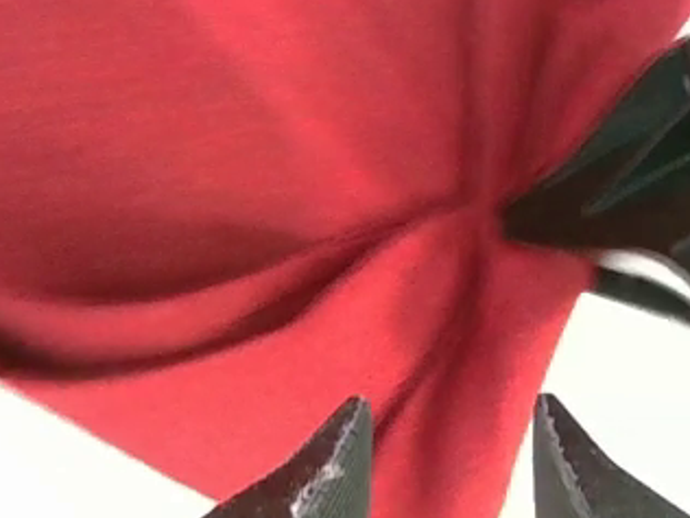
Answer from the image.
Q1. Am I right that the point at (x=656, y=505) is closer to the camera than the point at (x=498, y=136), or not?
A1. Yes.

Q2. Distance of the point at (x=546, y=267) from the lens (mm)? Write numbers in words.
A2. Two hundred fifty-six millimetres.

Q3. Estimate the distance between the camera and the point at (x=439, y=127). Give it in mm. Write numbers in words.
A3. Two hundred sixty-two millimetres.

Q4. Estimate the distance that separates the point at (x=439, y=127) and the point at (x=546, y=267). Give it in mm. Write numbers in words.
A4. Fifty-four millimetres.

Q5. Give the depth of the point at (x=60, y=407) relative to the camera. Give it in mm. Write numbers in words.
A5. Two hundred thirteen millimetres.

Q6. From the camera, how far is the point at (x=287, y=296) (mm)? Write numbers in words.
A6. Two hundred forty millimetres.

